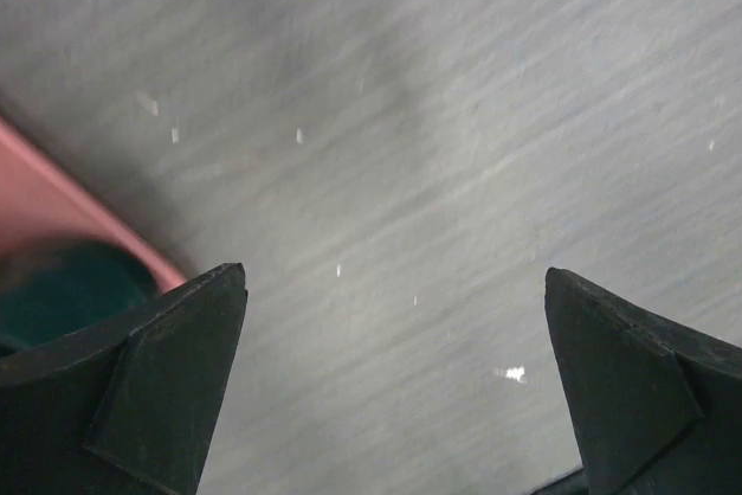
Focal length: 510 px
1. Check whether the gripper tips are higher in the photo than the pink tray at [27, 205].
No.
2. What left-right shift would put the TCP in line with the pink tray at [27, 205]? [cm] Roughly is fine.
Left: 17 cm.
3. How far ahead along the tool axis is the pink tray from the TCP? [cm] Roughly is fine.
Approximately 7 cm.
